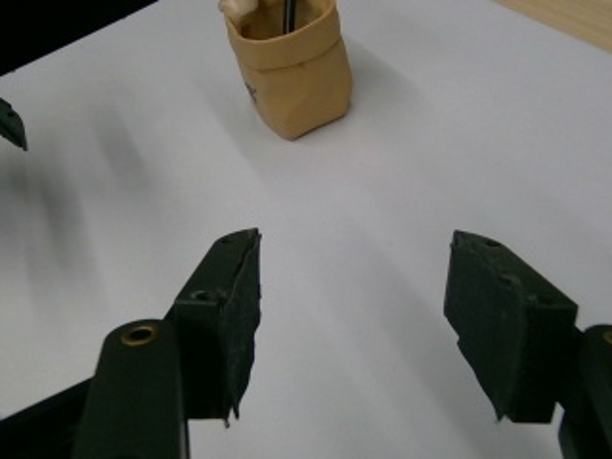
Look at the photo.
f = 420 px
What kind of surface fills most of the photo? A plain white surface
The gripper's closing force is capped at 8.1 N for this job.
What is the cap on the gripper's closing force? 8.1 N
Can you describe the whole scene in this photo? Two dark gripper jaws reach in from the lower part of the view, held apart over a plain white surface. Near the top stands a tan, soft-looking container with a folded rim and a dark, thin item inside it. A strip of light wood-like material shows in the upper right corner.
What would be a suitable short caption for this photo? Open gripper facing a tan pouch
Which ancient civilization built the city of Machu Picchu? The Inca civilization built Machu Picchu.
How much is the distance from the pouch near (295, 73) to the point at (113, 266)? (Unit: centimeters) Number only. 16.6
